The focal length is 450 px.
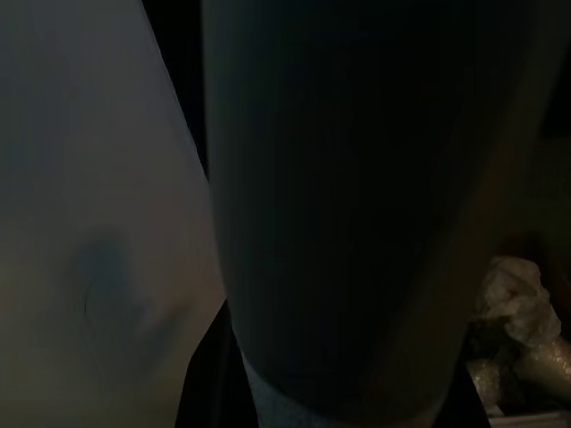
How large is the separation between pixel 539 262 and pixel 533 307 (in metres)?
0.169

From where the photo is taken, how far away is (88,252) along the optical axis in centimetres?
27.8

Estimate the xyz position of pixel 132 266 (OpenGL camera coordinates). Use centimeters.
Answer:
(-9.6, -3.3, -27.9)

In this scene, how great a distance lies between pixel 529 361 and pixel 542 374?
2.5 cm

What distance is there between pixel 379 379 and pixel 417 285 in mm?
25

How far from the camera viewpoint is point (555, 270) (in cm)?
74.9

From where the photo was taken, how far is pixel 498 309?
68.0cm

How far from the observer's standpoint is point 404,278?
86 millimetres

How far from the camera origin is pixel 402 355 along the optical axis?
6.9 centimetres

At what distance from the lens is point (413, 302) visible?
79 millimetres

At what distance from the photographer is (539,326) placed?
0.633 metres

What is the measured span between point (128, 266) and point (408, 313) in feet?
0.777

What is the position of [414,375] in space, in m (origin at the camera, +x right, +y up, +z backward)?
(0.020, -0.025, -0.067)

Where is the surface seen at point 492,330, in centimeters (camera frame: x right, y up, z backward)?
(32.2, -18.1, -67.3)

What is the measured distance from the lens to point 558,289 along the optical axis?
73.5 cm

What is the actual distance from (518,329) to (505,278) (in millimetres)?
94

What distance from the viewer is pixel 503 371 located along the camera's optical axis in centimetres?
64.9
